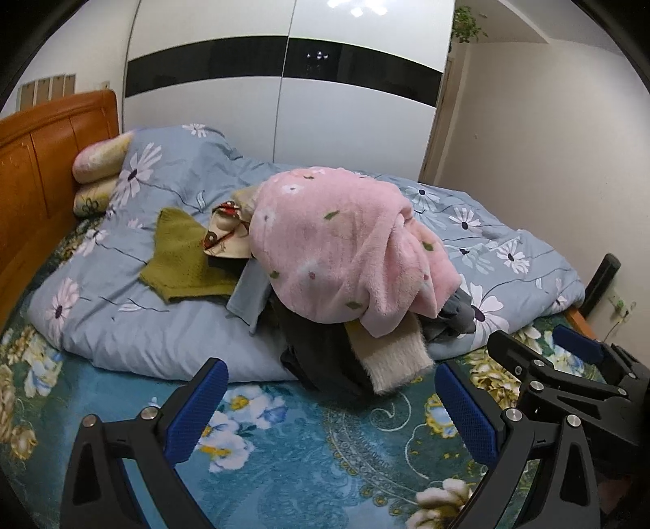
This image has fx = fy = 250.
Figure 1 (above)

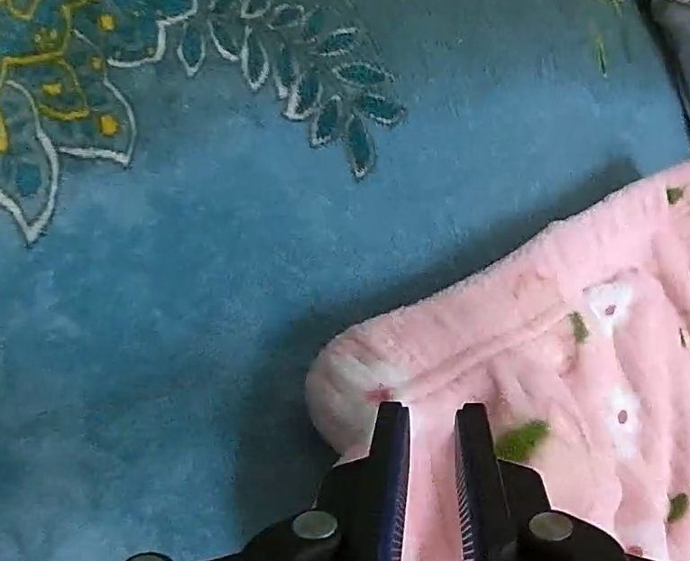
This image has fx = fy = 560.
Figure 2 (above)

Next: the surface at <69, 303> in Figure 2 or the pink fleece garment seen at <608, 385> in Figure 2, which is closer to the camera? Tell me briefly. Should be the surface at <69, 303> in Figure 2.
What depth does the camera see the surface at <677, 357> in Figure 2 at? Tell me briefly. Roughly 27 cm.
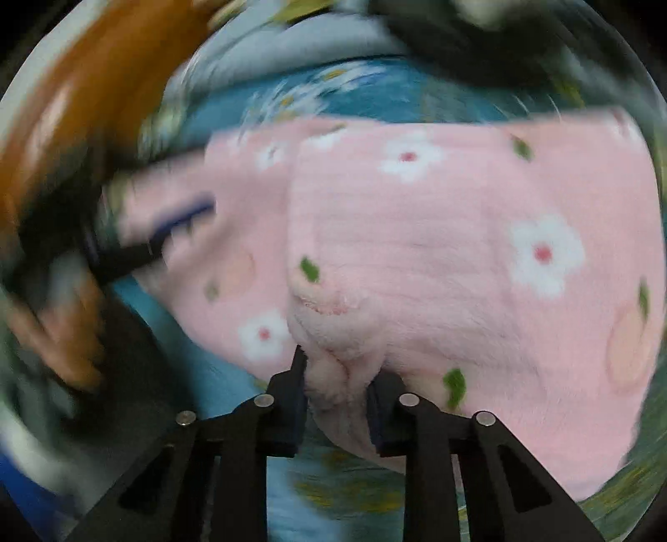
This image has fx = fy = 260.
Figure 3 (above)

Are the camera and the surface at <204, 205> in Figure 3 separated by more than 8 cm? Yep.
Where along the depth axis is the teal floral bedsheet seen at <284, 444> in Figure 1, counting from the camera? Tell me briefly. I'd say 30 cm.
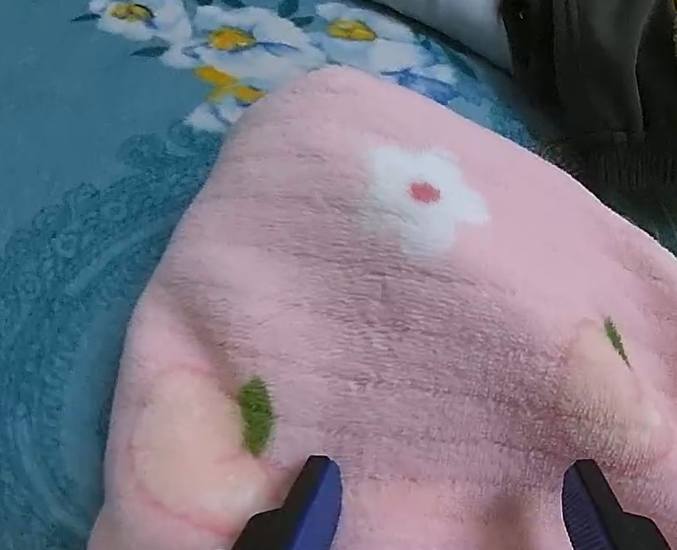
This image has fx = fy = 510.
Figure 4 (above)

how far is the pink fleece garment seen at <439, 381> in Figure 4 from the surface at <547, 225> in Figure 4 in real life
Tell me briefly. 6 cm
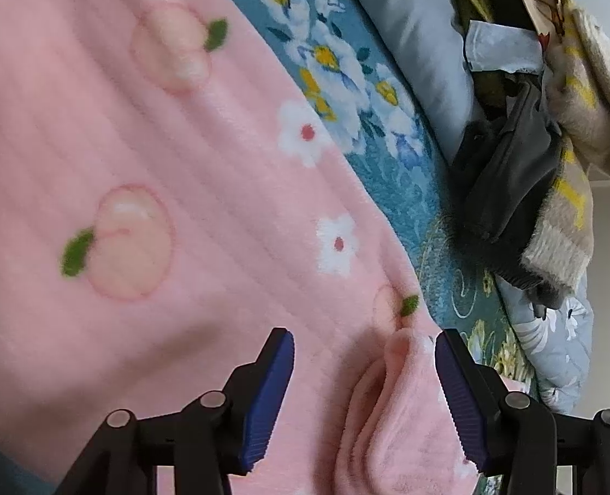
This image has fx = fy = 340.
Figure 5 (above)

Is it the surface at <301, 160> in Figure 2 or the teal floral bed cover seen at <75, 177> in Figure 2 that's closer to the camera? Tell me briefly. Closer: the teal floral bed cover seen at <75, 177> in Figure 2
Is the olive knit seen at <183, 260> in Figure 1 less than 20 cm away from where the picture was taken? Nope.
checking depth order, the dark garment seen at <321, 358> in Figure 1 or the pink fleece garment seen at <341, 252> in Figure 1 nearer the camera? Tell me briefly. Closer: the pink fleece garment
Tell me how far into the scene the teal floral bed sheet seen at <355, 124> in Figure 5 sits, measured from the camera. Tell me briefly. I'd estimate 24 cm.
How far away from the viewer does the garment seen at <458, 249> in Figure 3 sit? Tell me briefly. Somewhere near 11 cm.
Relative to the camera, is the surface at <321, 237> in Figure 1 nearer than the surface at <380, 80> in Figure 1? Yep.
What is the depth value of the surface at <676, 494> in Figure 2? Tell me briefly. 25 cm.
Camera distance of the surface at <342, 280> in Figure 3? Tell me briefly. Looks like 12 cm.
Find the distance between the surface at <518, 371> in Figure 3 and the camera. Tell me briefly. 9 cm.
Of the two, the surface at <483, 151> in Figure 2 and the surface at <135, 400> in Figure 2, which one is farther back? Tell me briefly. The surface at <483, 151> in Figure 2 sits farther back.
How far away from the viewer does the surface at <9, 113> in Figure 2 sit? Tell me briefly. The depth is 15 cm.
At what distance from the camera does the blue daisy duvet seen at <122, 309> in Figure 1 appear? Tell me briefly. Estimated at 35 cm.
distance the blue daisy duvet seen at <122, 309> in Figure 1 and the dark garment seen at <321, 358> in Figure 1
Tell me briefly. Around 38 cm, point to point.
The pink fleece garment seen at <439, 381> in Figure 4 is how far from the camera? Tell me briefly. 11 cm or so.
